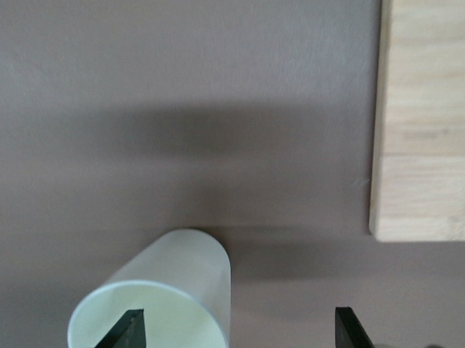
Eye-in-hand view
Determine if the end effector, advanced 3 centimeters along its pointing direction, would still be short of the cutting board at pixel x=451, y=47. No.
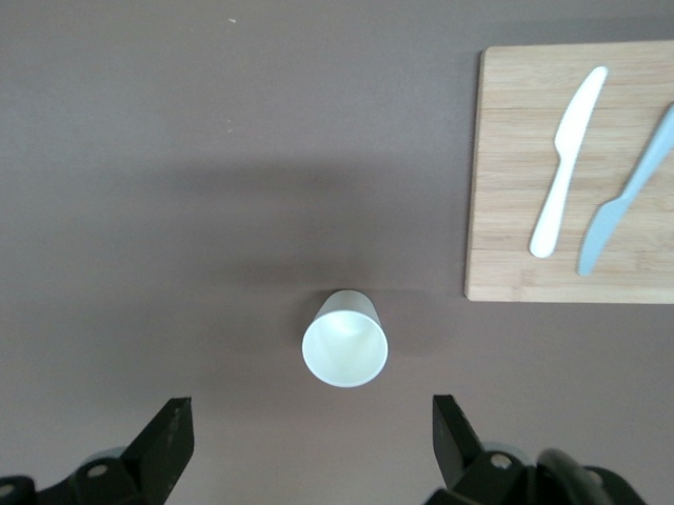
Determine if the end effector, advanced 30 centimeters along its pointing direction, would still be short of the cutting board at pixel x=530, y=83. No.
